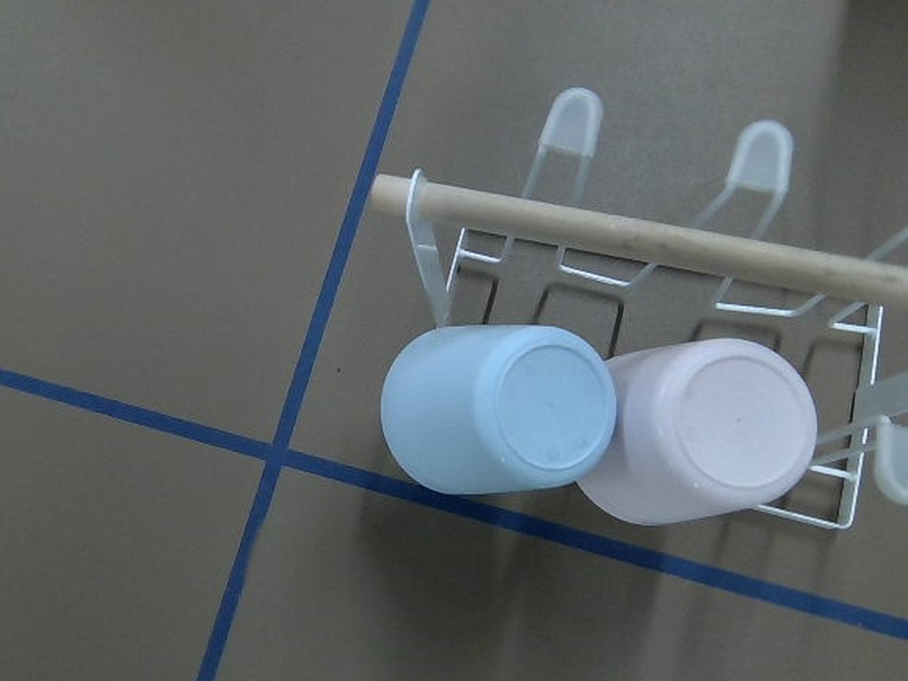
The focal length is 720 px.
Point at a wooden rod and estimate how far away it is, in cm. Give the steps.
Pixel: (850, 278)
Edge pixels: (660, 264), (667, 224)
Span in pixels = √((667 - 660)² + (264 - 224)²) = 41 px
Actual span ≈ 1.3 cm
Depth = focal length · actual span / span in pixels = 720 · 1.3 / 41 = 22.8 cm
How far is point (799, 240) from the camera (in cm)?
40.8
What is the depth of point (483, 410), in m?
0.248
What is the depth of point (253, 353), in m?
0.434
